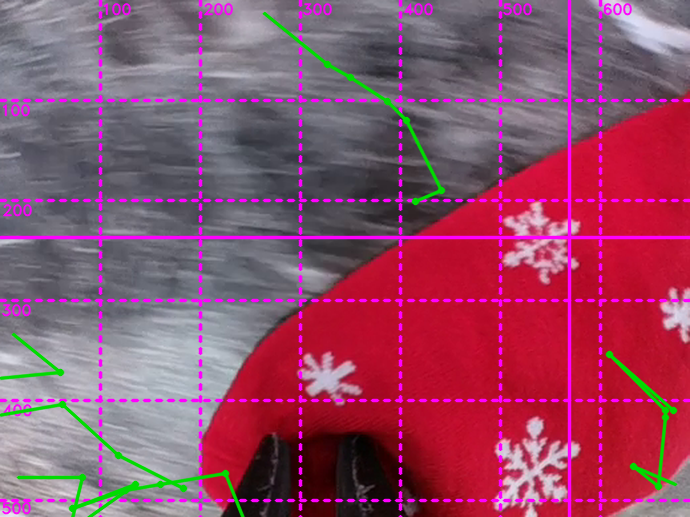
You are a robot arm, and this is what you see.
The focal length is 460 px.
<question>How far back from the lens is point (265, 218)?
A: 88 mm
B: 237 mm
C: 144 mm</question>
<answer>A</answer>
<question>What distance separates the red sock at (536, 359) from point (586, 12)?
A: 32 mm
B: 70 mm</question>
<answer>B</answer>
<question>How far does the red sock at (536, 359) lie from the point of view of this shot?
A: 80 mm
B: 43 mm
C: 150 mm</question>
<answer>A</answer>
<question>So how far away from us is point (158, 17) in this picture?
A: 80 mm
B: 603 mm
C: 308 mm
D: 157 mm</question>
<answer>A</answer>
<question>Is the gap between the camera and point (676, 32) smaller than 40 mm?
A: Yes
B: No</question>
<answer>B</answer>
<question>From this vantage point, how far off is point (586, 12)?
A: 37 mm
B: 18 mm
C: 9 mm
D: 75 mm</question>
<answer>D</answer>
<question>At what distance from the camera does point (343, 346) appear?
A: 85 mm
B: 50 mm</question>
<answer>A</answer>
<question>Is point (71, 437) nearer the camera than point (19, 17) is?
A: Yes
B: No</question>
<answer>B</answer>
